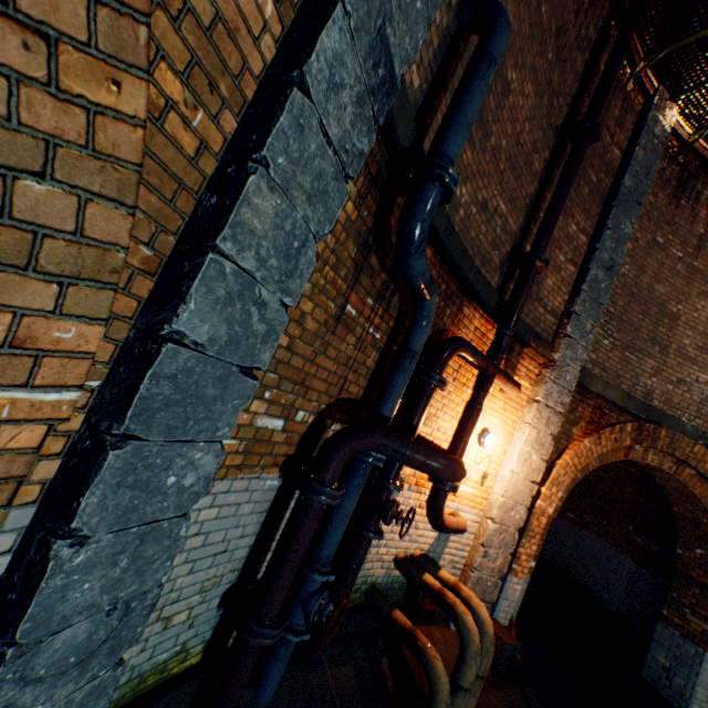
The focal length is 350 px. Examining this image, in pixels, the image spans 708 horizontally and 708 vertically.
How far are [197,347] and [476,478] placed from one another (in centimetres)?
487

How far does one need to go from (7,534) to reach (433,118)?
3623mm

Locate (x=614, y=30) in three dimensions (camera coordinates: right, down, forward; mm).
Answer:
(3976, -4938, 5402)

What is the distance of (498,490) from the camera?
531cm

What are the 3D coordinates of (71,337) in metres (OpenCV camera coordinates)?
(-0.82, -0.05, 1.03)

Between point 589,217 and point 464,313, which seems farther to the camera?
point 589,217

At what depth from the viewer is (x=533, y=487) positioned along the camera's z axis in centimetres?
551

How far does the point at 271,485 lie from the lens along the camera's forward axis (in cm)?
270

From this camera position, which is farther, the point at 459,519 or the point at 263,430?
the point at 459,519

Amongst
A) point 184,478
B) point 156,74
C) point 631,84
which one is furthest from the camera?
point 631,84

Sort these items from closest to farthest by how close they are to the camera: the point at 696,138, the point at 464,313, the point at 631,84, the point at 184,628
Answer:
1. the point at 184,628
2. the point at 464,313
3. the point at 631,84
4. the point at 696,138

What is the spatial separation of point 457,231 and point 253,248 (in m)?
2.98

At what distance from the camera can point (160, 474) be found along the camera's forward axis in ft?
4.94

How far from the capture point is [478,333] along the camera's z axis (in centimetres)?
472

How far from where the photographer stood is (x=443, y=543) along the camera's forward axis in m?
5.04

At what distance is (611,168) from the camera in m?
5.92

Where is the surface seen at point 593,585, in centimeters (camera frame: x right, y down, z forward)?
(614, 594, 907)

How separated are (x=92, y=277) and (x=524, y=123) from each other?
515 cm

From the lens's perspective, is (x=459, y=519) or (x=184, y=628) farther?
(x=459, y=519)

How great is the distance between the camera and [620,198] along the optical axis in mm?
5793

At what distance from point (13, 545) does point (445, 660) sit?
530cm

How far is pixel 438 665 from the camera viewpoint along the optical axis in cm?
351

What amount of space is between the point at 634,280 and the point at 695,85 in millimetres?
3150
